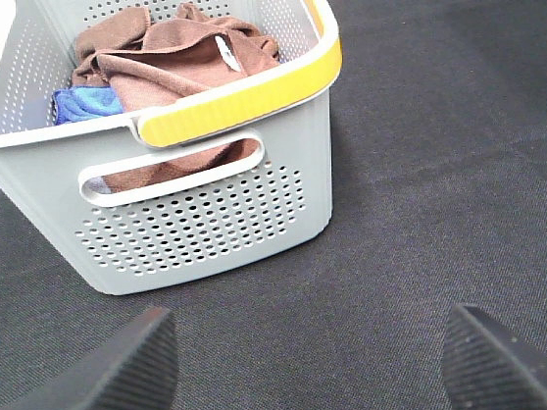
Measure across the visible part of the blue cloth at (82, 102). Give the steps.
Real span ≈ 6.4 cm
Edges: (53, 108), (117, 96)
Apparent span = √((117 - 53)² + (108 - 96)²) = 65 px
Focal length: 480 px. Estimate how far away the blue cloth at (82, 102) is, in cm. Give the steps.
Depth = focal length × real span / apparent span = 480 × 6.4 / 65 = 47.3 cm
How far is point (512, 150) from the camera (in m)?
0.496
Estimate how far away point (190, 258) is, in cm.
39.9
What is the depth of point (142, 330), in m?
0.101
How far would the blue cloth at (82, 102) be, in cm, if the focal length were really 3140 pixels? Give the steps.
Depth = focal length × real span / apparent span = 3140 × 6.4 / 65 = 309.2 cm
